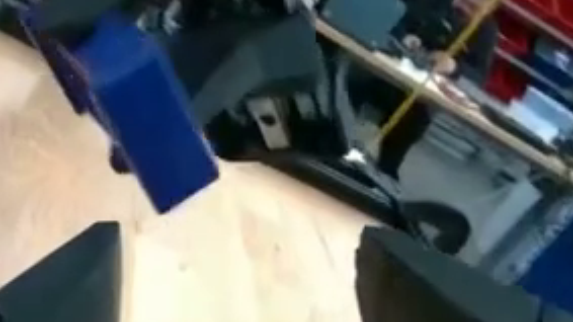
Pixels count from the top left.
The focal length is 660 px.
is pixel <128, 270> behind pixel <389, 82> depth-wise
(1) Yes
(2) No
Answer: (2)
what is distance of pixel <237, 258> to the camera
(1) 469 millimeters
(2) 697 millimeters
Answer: (1)
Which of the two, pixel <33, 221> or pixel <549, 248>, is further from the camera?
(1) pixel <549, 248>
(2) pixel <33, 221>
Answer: (1)
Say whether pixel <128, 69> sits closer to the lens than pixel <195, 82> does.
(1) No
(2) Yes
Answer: (2)
